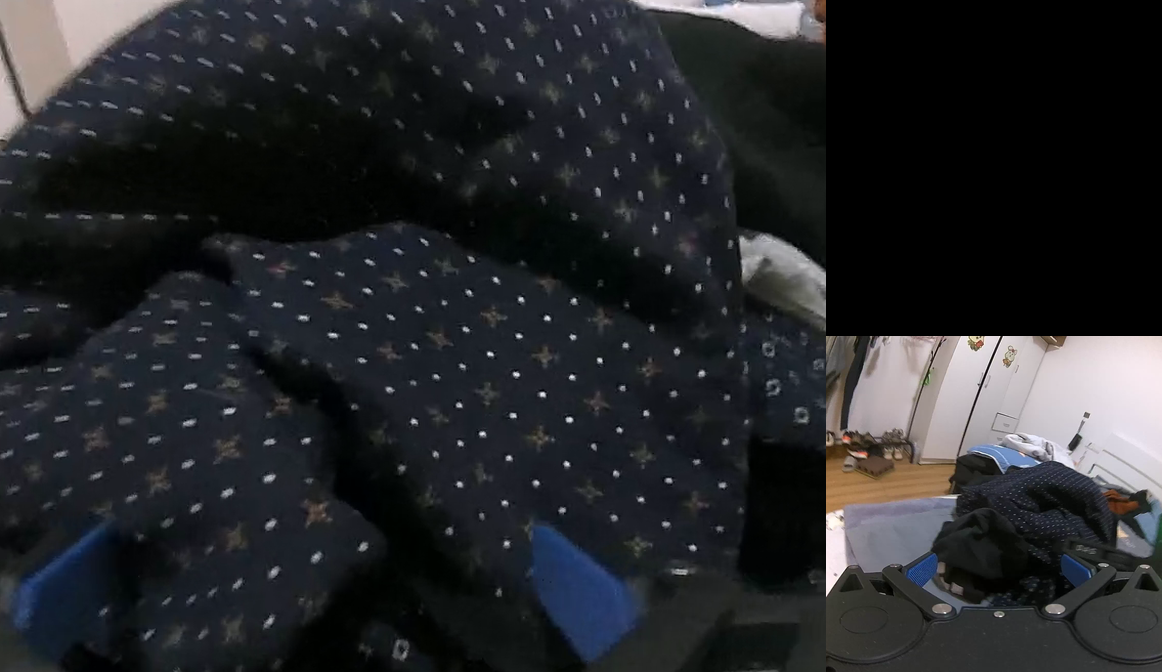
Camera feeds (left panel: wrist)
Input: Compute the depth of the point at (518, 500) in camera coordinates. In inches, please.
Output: Looks like 6.5 in.
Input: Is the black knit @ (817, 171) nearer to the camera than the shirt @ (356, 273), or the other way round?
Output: The shirt is closest.
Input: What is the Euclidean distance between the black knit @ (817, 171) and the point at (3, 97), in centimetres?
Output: approx 198.3 cm
